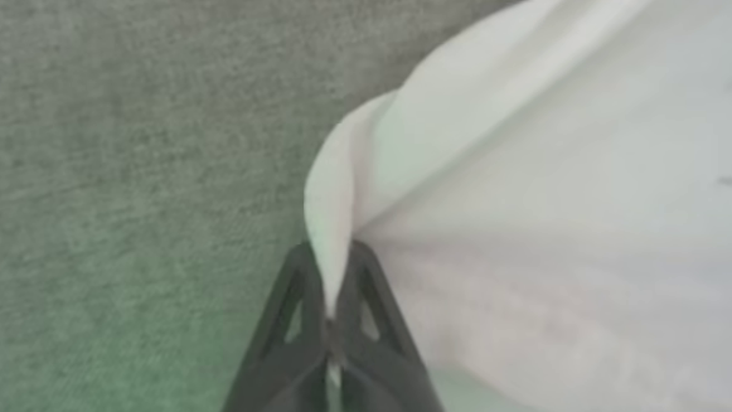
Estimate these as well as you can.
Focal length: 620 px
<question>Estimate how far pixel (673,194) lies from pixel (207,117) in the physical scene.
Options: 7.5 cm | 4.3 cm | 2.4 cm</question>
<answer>7.5 cm</answer>
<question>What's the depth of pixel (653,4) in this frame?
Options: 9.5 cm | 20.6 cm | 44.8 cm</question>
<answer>9.5 cm</answer>
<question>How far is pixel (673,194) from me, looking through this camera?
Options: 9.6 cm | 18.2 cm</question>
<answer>9.6 cm</answer>
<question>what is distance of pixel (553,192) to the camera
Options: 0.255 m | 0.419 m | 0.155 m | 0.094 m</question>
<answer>0.094 m</answer>
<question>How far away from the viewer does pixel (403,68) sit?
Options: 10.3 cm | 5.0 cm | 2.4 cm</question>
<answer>10.3 cm</answer>
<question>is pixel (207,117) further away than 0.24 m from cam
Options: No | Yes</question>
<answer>No</answer>
